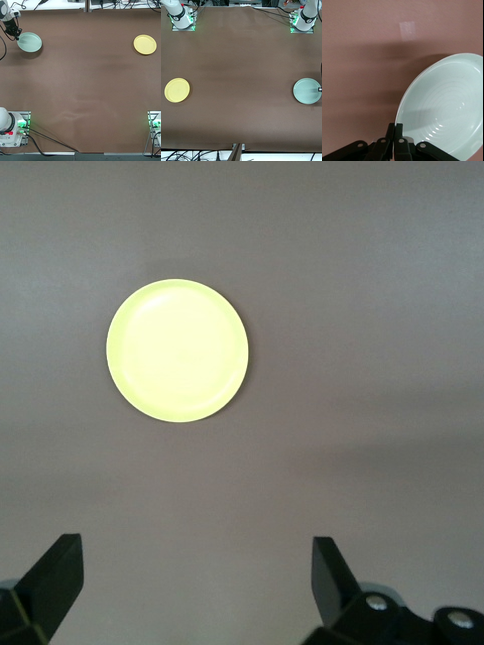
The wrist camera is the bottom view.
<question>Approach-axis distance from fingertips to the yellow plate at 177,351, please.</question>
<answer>The yellow plate at 177,351 is 368 mm ahead.</answer>
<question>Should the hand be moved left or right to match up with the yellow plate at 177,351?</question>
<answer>Going by the photo, left.</answer>
